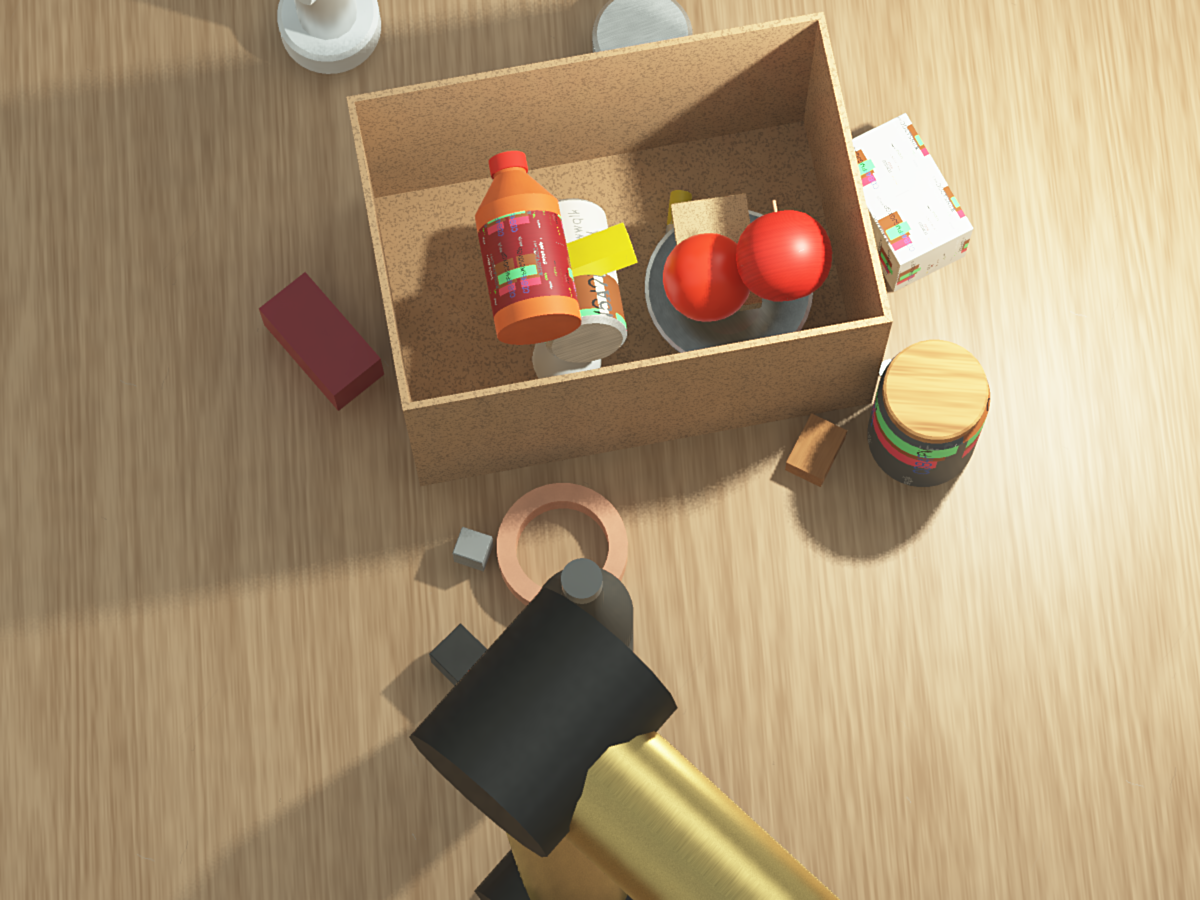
**Depth estimate for the point at (409, 816), please.**
about 2.62 meters

**What distance is there between the jar at (928, 413) and the block at (472, 549)?**
about 0.39 meters

**Calculate the distance from the point at (471, 181) to the point at (934, 772).**
about 0.63 meters

**How far would I have to move to get from the point at (409, 816) to the point at (550, 102) in a straight line?**
about 0.58 meters

**How far from the camera would you say the block at (472, 549) is?**
about 2.65 meters

